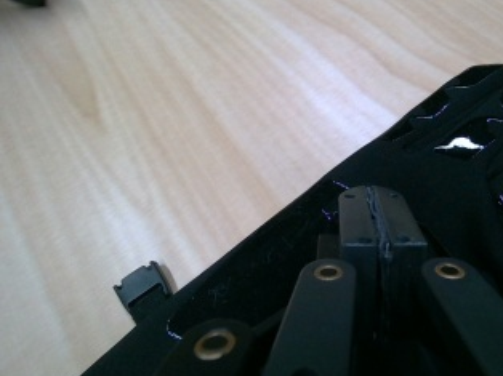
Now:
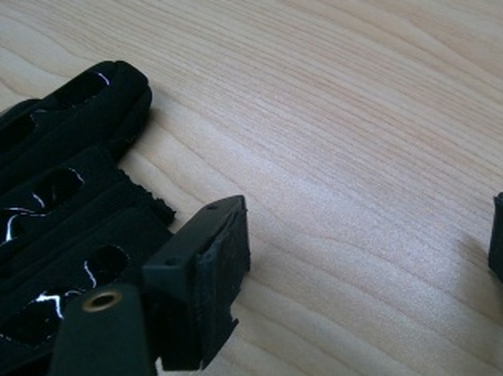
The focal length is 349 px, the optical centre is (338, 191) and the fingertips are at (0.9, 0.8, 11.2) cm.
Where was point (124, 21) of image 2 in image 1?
[480, 13]
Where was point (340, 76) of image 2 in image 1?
out of view
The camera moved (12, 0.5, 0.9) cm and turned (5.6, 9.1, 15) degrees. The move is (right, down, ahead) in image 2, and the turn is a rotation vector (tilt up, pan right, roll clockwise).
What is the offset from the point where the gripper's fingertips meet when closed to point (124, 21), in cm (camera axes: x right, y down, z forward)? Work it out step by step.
Match in image 1: (480, 13)
Lens distortion: small
Without the rotation = (480, 13) rotated by (-5.6, -9.1, -15) degrees = (373, 39)
Shift in x = 373 - 124 = 249 px
Pixels from centre = 373 - 338 = 35 px
Depth = (focal length × move right - pixels from centre × move ahead) / shift = (349 × 12 - 35 × 0.9) / 249 = (4188 - 31.5) / 249 = 4156.5 / 249 = 16.7 cm
Right of the camera ≈ -10.4 cm
Down from the camera ≈ -8.2 cm
Offset = (right, down, depth) - fingertips = (-10.4, -8.2, 16.7) - (0.9, 0.8, 11.2) = (-11.3, -9.0, 5.5) cm
Is that point where the fingertips would close? no
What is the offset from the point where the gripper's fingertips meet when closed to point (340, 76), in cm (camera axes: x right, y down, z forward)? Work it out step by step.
Match in image 1: out of view, so can't triangulate
Depth by eye ≈ 14.7 cm
Right of the camera = (x - centre x) × depth / focal length = (340 - 338) × 14.7 / 349 = 0.1 cm
Down from the camera = (y - centre y) × depth / focal length = (76 - 191) × 14.7 / 349 = -4.8 cm
Offset = (right, down, depth) - fingertips = (0.1, -4.8, 14.7) - (0.9, 0.8, 11.2) = (-0.8, -5.6, 3.5) cm
Is that point where the fingertips would close? no
